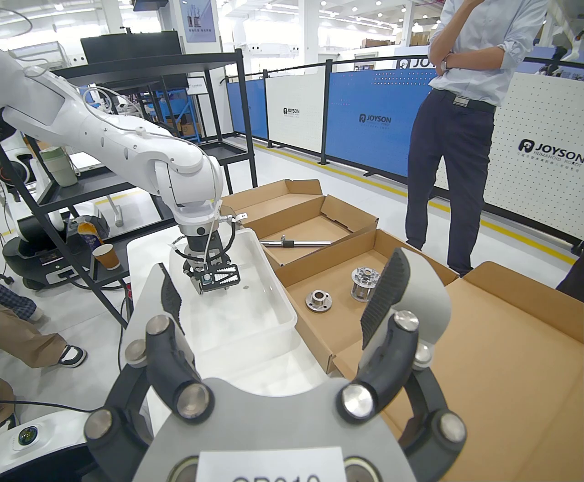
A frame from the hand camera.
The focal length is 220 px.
Of the flanged hub at column 318, row 300 and the bench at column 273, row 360, the camera is farther from the flanged hub.
Of the rod and the toothed hub at column 364, row 277, the shallower in depth is the toothed hub.
Width-wise, the flanged hub at column 318, row 300 comes in at 0.054 m.
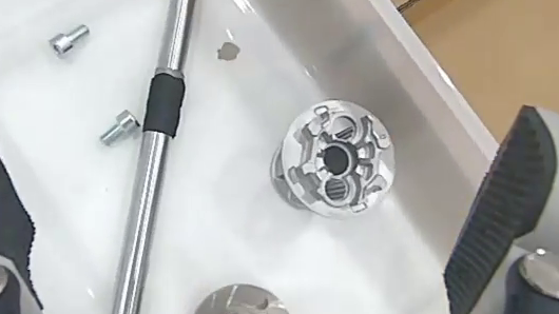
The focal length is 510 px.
Width-wise, the chunky machined hub comes in at 0.058 m.
